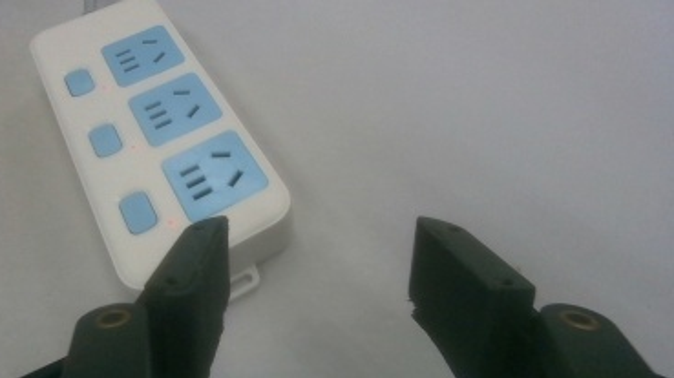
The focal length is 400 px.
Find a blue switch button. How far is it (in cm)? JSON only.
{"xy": [137, 210], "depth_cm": 15.3}
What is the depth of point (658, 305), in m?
0.16
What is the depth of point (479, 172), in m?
0.19
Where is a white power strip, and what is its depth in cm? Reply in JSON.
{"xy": [172, 165], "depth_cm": 16.2}
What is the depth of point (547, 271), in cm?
16.4
